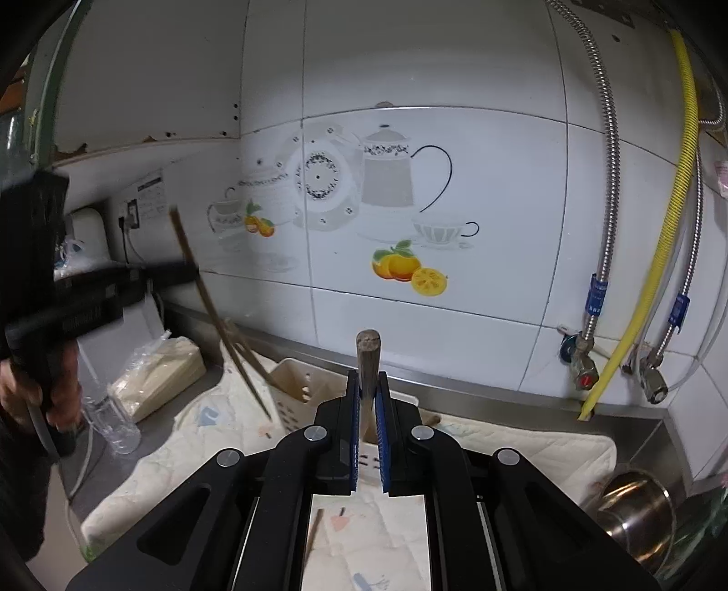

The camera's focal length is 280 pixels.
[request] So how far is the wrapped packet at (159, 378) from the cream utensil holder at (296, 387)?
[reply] 13.2 inches.
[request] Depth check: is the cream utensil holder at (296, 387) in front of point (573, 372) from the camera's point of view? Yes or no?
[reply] No.
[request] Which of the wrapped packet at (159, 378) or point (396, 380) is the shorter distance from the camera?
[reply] Point (396, 380).
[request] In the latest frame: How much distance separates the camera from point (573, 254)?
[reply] 9.9 inches.
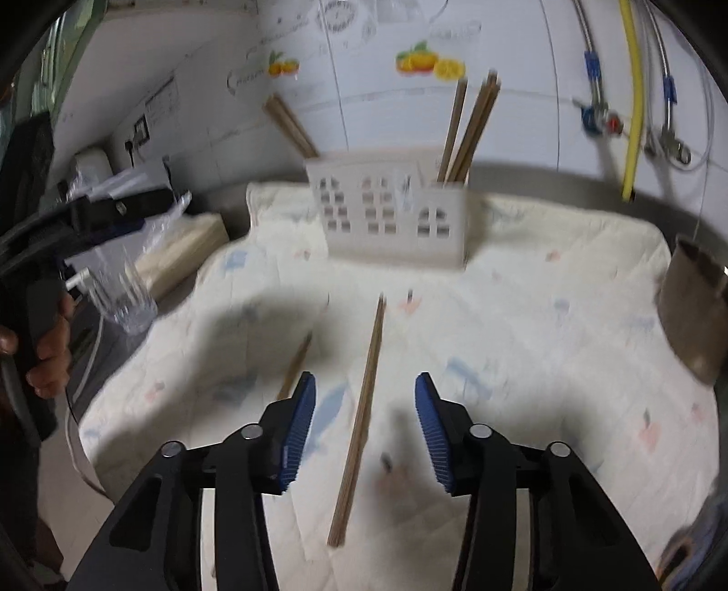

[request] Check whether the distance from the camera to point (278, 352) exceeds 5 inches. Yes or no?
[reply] Yes.
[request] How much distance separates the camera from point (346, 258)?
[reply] 14.9 inches.
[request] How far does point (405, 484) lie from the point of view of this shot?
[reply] 5.9 inches.
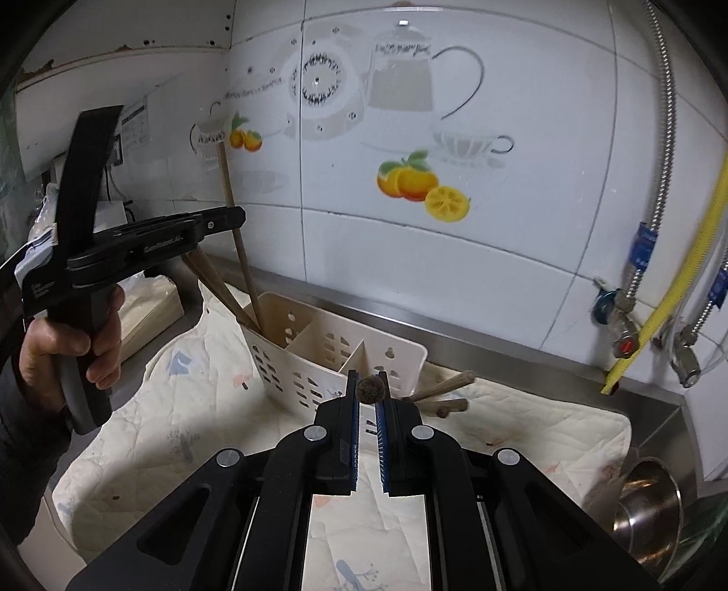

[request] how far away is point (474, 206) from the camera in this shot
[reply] 9.7 inches.
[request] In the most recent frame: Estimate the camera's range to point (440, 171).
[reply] 9.5 inches.
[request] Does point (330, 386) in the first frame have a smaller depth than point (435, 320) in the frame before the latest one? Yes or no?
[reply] No.
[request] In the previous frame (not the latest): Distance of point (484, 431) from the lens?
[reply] 2.9 inches.
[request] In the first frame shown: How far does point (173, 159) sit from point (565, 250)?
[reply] 26.2 inches.
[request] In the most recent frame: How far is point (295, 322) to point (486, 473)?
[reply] 11.1 inches.
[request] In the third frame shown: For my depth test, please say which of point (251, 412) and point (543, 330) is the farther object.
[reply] Point (251, 412).
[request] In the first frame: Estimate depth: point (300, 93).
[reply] 11.5 inches.
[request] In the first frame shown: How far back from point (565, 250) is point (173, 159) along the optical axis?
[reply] 5.7 inches.
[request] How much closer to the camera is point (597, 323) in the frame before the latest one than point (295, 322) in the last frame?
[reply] 4.2 inches.
